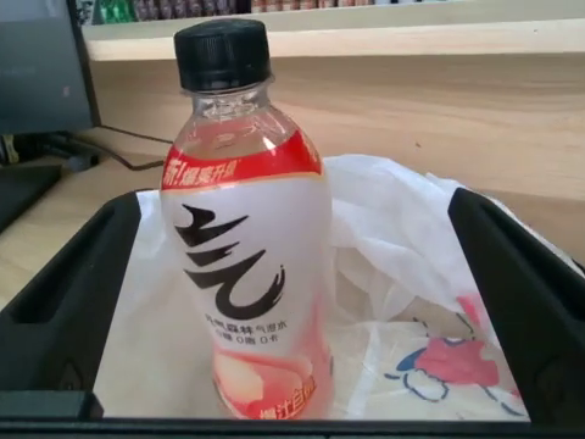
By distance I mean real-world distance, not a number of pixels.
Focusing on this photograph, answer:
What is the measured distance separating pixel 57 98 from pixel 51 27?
6.4cm

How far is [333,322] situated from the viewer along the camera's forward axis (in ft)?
0.962

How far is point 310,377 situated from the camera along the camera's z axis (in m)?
0.188

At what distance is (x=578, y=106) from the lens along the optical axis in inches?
14.07

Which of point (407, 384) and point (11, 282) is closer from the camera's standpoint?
point (407, 384)

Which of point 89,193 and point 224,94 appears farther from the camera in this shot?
point 89,193

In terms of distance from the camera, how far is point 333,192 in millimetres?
247

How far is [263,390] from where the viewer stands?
0.179m

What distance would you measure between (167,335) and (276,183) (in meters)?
0.146

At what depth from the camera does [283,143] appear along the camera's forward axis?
0.423ft

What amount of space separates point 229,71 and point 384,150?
347 mm

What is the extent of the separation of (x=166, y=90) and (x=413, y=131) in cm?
30.5

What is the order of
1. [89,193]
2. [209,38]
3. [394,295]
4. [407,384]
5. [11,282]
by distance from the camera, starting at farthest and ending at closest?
[89,193] → [11,282] → [394,295] → [407,384] → [209,38]

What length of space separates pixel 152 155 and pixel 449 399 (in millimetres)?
479

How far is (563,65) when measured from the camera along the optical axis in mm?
345

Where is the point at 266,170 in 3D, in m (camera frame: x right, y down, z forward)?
(-0.008, -0.015, 0.124)

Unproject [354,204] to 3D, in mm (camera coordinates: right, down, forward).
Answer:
(38, -10, 255)

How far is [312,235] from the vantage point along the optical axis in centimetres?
14.1

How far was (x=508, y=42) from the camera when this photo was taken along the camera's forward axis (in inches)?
10.43

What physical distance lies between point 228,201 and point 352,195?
14.5 cm

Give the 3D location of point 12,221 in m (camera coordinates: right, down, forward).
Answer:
(-0.326, 0.002, 0.442)

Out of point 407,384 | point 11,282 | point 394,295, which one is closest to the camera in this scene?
point 407,384

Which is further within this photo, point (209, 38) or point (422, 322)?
point (422, 322)
